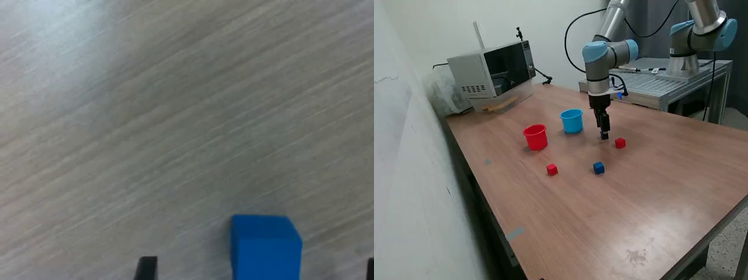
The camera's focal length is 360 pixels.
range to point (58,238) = 17.6 cm
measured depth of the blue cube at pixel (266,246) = 14.4 cm
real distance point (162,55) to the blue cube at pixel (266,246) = 9.2 cm
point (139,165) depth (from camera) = 16.8 cm
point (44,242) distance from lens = 17.7 cm
